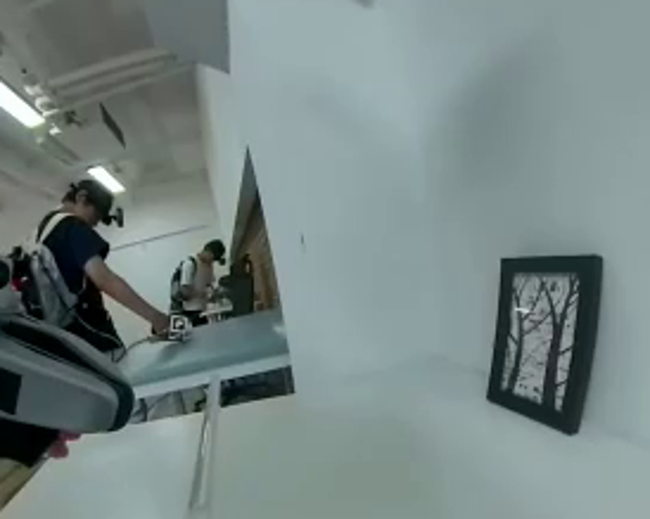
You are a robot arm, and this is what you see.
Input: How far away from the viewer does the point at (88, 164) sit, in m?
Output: ~4.020 m.
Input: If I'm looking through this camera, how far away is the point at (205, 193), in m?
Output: ~4.852 m.
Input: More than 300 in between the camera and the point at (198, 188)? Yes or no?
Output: No.
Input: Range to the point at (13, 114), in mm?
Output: ~2389 mm.
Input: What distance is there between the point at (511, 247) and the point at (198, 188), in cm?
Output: ~491.3 cm.
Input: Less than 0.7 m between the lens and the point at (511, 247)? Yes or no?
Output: Yes.
